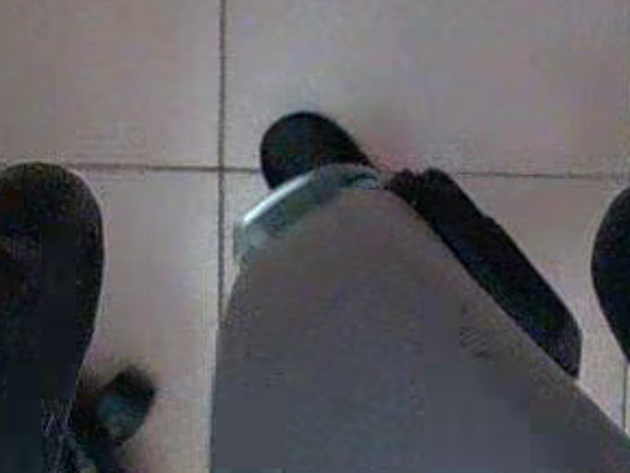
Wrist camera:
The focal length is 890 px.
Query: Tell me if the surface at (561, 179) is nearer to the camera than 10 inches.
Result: no
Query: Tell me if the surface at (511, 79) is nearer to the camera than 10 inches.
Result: no
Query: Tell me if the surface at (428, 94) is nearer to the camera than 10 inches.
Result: no
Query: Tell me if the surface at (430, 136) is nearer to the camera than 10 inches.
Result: no
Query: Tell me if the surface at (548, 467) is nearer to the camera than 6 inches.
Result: yes
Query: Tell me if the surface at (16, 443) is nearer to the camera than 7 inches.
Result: yes
